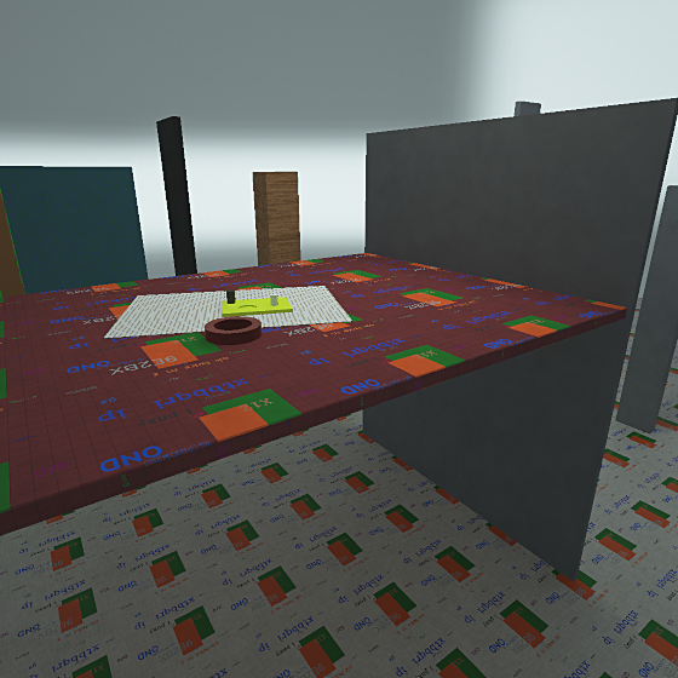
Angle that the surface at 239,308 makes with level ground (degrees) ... 6°
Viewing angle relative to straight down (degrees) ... 70°
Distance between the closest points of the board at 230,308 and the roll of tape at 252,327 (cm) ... 8.2 centimeters
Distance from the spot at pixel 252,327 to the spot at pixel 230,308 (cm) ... 21.5 centimeters
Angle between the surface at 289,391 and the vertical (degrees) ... 90°
